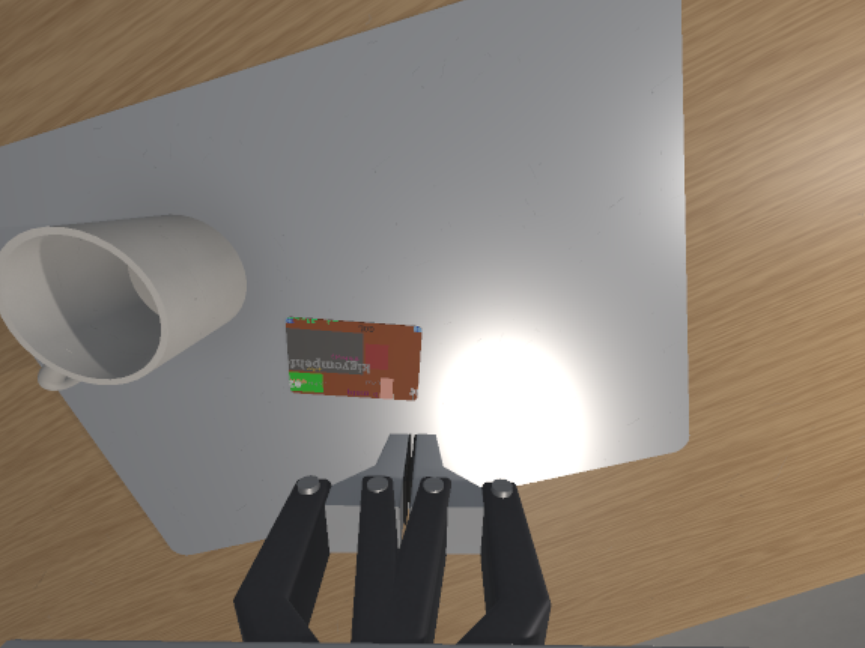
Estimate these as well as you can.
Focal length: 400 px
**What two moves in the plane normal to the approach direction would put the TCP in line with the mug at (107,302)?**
17.3 centimetres to the left and 1.5 centimetres up in the end effector's frame.

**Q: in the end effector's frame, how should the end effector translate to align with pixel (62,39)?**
Adjust 17.8 centimetres to the left and 14.1 centimetres up.

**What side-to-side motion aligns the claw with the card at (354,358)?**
It comes to 4.9 centimetres to the left.

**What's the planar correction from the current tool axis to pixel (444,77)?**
That's 1.0 centimetres to the right and 12.5 centimetres up.

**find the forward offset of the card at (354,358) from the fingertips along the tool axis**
14.5 centimetres from the fingertips.

